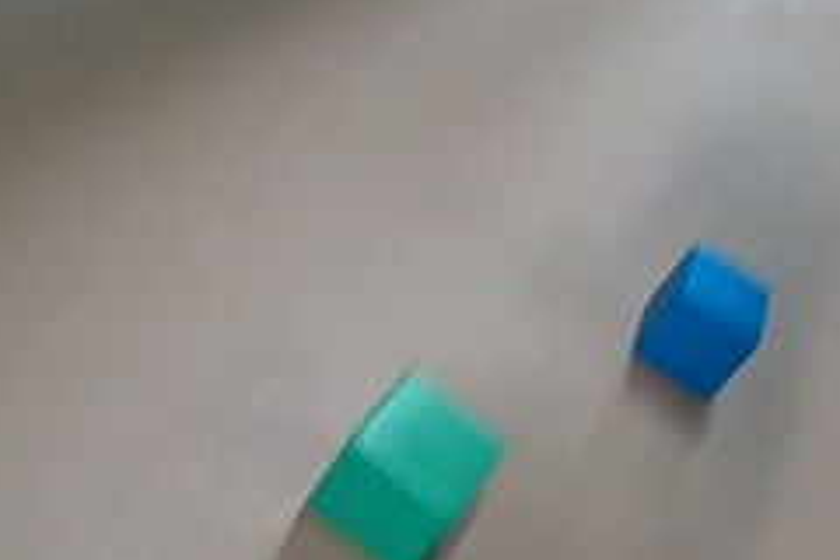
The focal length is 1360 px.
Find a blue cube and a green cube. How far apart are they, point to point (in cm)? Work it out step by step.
Blue cube: at (698, 337), depth ≈ 70.5 cm
Green cube: at (404, 484), depth ≈ 50.6 cm
Offset in the image plane ≈ 15.0 cm
Depth offset = 70.5 - 50.6 = 19.9 cm
Total distance = sqrt(offset in the image plane^2 + depth offset^2) = sqrt(15.0^2 + 19.9^2) = 24.9 cm
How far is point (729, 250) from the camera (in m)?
0.846
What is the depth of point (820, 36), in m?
1.174
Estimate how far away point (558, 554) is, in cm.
59.6
